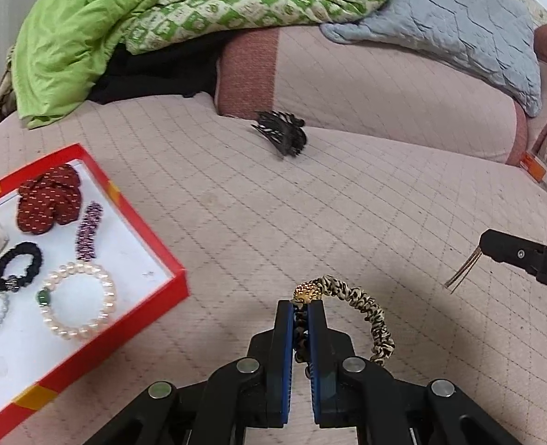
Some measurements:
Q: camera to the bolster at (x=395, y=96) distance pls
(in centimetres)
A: roughly 47.6 cm
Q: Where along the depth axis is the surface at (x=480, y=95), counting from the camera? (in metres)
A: roughly 0.488 m
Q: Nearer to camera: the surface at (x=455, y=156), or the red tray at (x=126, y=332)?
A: the red tray at (x=126, y=332)
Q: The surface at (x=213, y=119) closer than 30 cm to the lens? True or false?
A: false
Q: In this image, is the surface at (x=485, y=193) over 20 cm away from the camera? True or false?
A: true
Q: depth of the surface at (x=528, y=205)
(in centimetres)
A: roughly 40.0 cm
